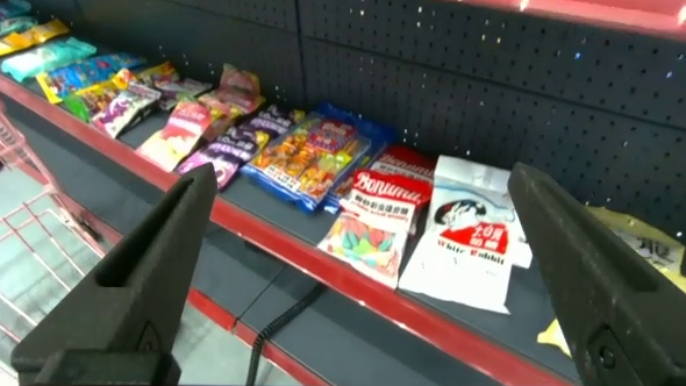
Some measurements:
Order the candy bags seen at (308, 149) and the spot at pixel (401, 292) by distance to the camera: which is closest?
The spot at pixel (401, 292).

How far is the spot at pixel (119, 138) from me, looking through this camera?
779 mm.

Camera distance of the spot at pixel (422, 220)?
579 mm.

How much distance separates the camera from the spot at pixel (63, 184)?
1229 mm.

Could you tell me how far apart the candy bags seen at (308, 149) and the spot at pixel (422, 220) really are?
240 mm.

Quick one: depth of the spot at pixel (419, 362)?
851 mm.

